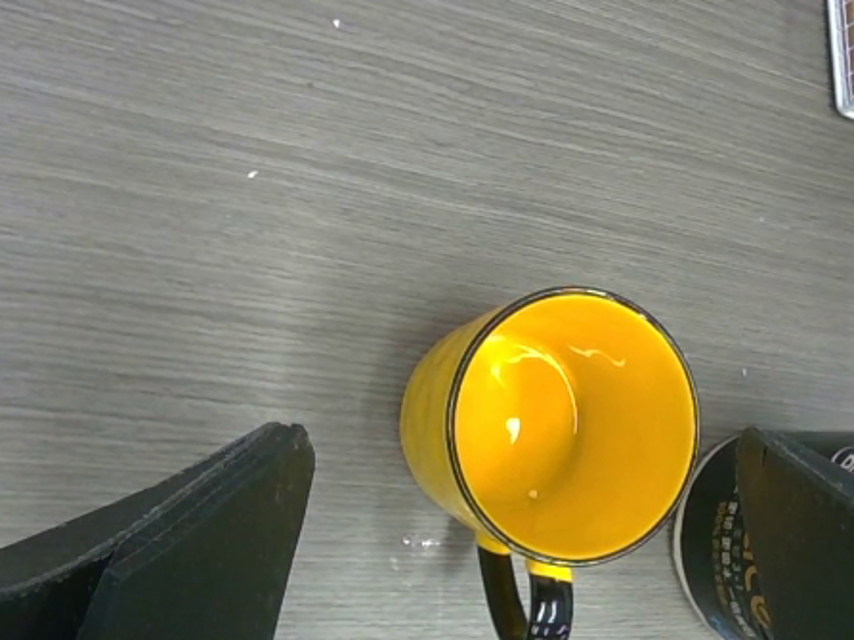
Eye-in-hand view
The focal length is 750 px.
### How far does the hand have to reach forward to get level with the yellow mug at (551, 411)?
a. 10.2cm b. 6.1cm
a.

